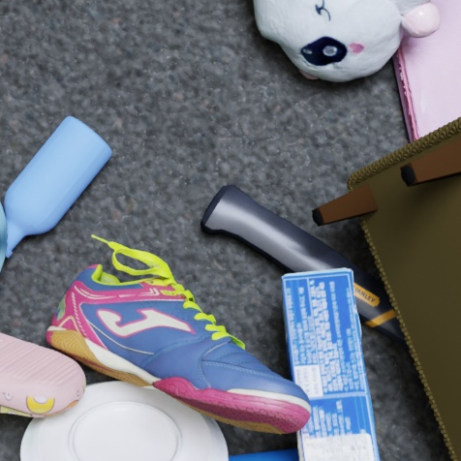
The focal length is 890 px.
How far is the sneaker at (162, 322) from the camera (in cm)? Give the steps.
Edges: (66, 289), (310, 411)
Actual span across the view ≈ 19.9 cm
Apparent span = √((310 - 66)² + (411 - 289)²) = 273 px
Distance from the camera = focal length · actual span / apparent span = 890 · 19.9 / 273 = 64.9 cm
